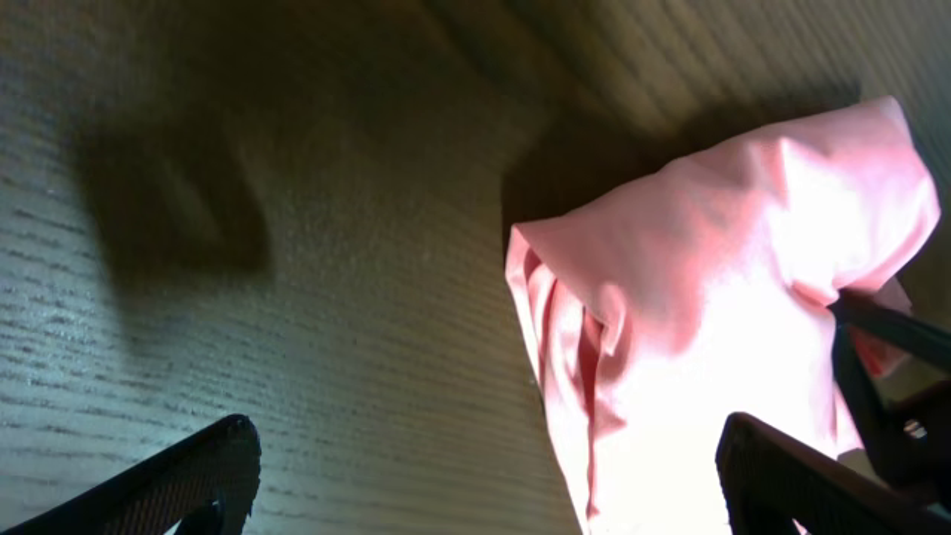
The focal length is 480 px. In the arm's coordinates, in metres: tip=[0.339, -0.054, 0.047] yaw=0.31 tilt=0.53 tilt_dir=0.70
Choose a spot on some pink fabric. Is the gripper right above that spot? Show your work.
Pink fabric: at (675, 283)
Where the gripper would land: (384, 335)
Error right in the picture ≈ 0.073 m
Error up in the picture ≈ 0.019 m
Picture right, in the arm's axes = (cos(yaw), sin(yaw)) = (cos(0.31), sin(0.31)) = (0.952, 0.305)
Picture up, in the arm's axes = (-sin(yaw), cos(yaw)) = (-0.305, 0.952)
Move = error right × picture right + error up × picture up = 0.073 × (0.952, 0.305) + 0.019 × (-0.305, 0.952) = (0.064, 0.040) m
Target = tip + move = (0.339, -0.054) + (0.064, 0.040) = (0.403, -0.014) m
Length of the move = √(0.064² + 0.040²) = 0.075 m
Lined up (within 0.02 m)? 0.075 ≥ 0.02, so no
